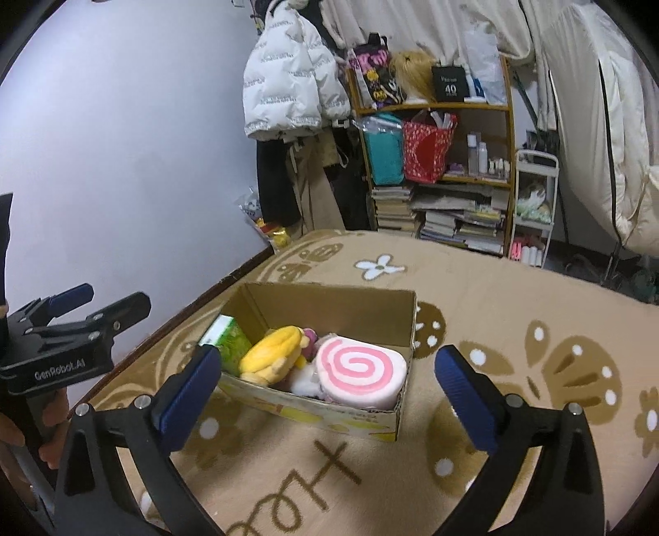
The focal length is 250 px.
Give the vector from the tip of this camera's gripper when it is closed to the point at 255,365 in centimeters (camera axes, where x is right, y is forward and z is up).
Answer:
(-7.8, 11.8, -6.0)

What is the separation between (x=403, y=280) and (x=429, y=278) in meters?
0.05

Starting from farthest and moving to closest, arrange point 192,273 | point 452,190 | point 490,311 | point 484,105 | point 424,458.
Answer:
point 192,273 > point 452,190 > point 484,105 > point 490,311 > point 424,458

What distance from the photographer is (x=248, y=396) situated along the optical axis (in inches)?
10.57

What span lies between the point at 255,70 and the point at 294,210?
0.71 meters

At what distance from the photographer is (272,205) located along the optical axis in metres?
1.21

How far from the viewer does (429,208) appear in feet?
3.63

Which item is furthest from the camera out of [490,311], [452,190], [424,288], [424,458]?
[452,190]

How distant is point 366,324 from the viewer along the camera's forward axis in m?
0.33

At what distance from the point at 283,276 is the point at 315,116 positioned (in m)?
0.65

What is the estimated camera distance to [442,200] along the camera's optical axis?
1074 millimetres

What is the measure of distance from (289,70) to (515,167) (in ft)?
3.15

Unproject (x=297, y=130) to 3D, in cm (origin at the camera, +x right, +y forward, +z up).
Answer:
(-13.8, 97.8, 61.9)

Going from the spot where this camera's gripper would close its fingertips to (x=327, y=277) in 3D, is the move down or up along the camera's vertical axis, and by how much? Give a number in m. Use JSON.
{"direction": "up", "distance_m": 0.028}

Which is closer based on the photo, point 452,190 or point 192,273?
point 452,190

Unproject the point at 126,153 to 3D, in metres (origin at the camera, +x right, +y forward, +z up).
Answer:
(-0.917, 0.777, 0.543)

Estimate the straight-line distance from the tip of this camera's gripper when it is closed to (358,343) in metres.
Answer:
0.09

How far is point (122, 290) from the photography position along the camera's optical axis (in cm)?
90.8

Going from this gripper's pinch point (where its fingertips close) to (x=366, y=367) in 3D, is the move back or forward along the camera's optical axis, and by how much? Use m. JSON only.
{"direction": "forward", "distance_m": 0.067}

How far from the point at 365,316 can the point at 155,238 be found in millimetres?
1128

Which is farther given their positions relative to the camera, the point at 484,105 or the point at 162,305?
the point at 162,305

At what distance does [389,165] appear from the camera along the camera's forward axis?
40.67 inches

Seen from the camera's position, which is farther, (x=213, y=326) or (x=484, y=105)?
(x=484, y=105)

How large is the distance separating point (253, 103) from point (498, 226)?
1.16m

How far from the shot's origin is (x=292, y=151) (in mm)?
1079

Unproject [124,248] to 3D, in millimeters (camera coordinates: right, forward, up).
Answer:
(-944, 888, 115)

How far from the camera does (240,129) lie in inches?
46.03
